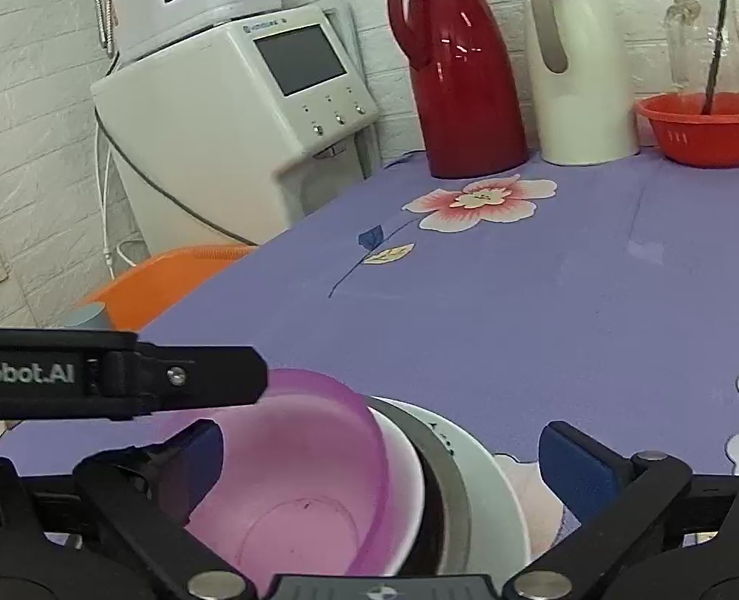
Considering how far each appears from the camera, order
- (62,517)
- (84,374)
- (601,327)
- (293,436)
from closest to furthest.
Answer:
(62,517) → (84,374) → (293,436) → (601,327)

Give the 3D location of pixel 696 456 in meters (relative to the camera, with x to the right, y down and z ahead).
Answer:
(0.145, 0.071, 0.210)

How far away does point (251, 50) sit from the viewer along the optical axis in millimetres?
697

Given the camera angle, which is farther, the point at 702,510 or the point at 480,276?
the point at 480,276

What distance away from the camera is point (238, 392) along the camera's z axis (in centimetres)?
15.7

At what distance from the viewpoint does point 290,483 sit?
19.1cm

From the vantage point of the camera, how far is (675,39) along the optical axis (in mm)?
489

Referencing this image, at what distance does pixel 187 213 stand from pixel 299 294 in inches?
21.11

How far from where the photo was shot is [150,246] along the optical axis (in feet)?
3.369

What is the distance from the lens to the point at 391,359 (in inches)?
13.65

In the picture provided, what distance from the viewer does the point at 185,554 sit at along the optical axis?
2.45 inches

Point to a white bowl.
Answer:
(407, 489)

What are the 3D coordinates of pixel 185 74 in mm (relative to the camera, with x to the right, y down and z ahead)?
(-280, -339, 757)

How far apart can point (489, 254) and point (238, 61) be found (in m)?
0.473

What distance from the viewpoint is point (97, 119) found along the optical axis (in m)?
0.926

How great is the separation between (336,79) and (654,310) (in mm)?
647

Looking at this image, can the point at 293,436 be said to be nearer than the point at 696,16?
Yes

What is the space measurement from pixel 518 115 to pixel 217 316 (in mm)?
455
